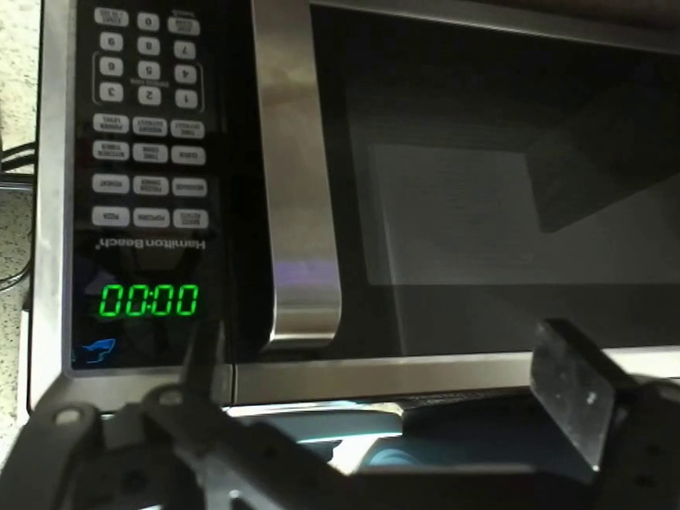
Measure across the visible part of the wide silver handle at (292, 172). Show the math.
Physical span ≈ 2.9 cm
Edge pixels: (265, 174), (326, 171)
Apparent span = √((326 − 265)² + (174 − 171)²) = 61 px
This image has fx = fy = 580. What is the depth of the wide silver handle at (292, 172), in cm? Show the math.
Depth = focal length × physical span / apparent span = 580 × 2.9 / 61 = 27.6 cm
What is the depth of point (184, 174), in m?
0.288
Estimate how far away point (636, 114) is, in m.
0.403
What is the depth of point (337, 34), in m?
0.341
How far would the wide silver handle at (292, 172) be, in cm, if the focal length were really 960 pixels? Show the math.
Depth = focal length × physical span / apparent span = 960 × 2.9 / 61 = 45.6 cm
